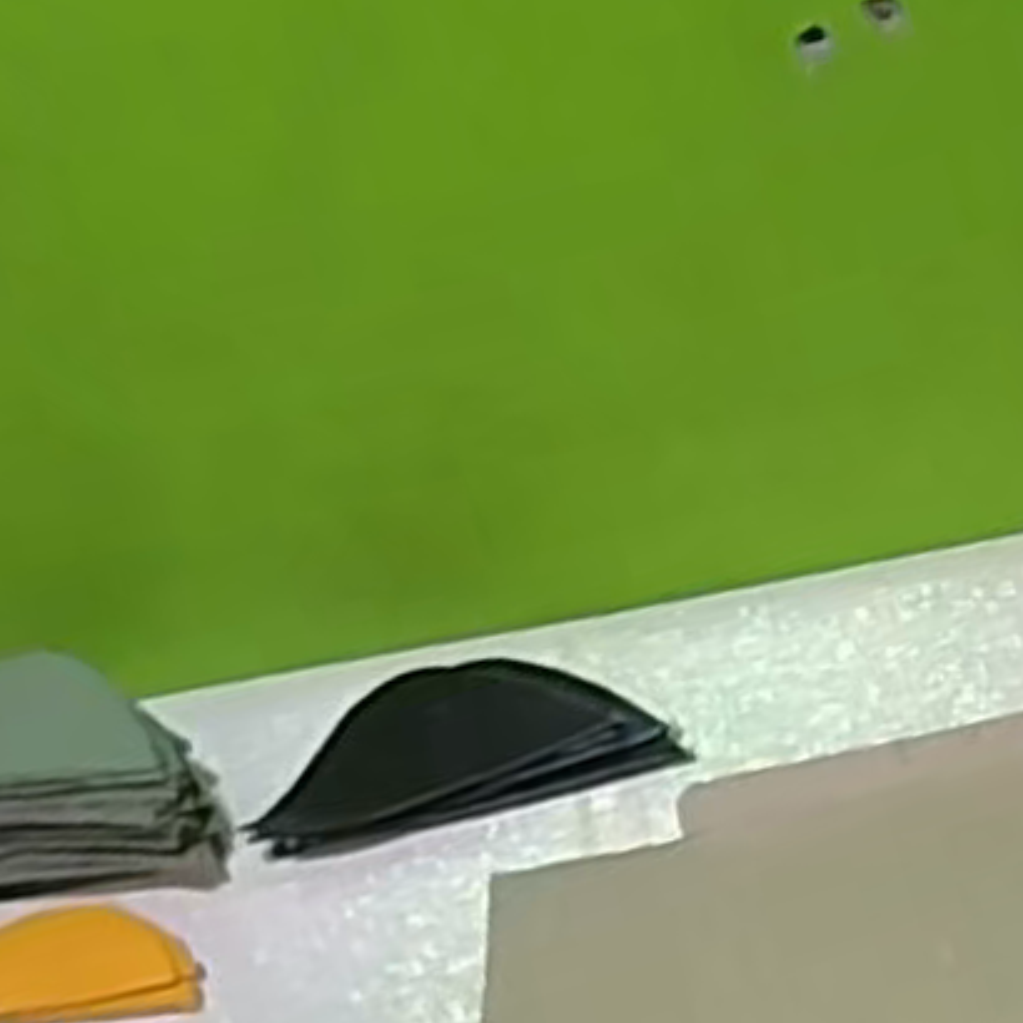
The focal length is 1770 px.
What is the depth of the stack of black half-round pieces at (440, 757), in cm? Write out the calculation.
Endpoints: (246, 833), (669, 723)
Physical size ~ 17.7 cm
Size in pixels = sqrt((669 - 246)**2 + (833 - 723)**2) = 437 px
Depth = focal length * physical size / size in pixels = 1770 * 17.7 / 437 = 71.7 cm
